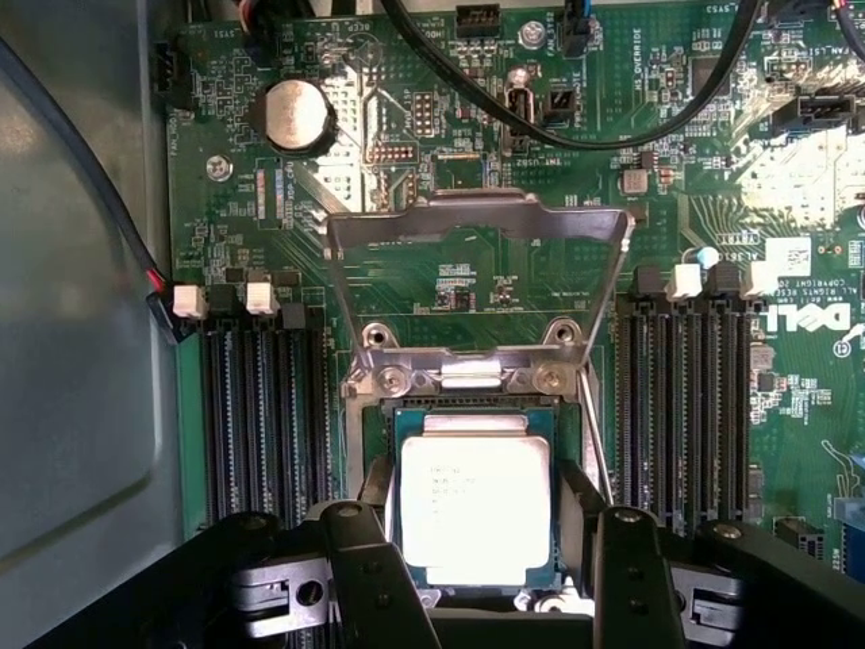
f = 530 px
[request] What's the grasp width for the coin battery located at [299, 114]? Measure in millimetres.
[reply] Close to 21 mm.
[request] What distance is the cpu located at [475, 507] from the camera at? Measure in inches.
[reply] It's 5.6 in away.
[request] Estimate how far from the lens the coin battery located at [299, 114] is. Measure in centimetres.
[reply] It's about 15.5 cm away.
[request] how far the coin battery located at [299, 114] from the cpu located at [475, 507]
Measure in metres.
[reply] approx 0.122 m
